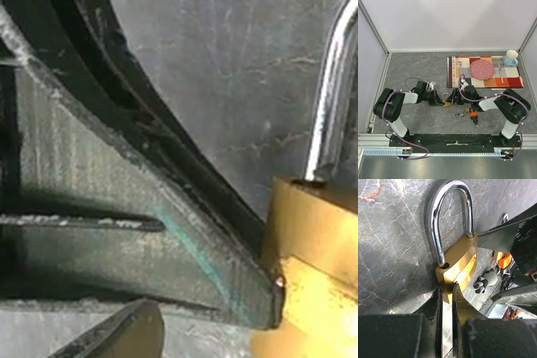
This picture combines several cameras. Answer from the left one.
depth of the spot at x=137, y=204
Round it.
18cm from the camera.
How far does the spot at x=272, y=257 lie from the point of view of this shot? Round it.
Close to 18cm.
What is the depth value of the spot at x=156, y=272? Round it.
Depth: 18cm.
I want to know how far the spot at x=96, y=301 is from the camera. Round it.
19cm or so.
Give me the range from the camera to the spot at x=72, y=91. Round it.
About 17cm.
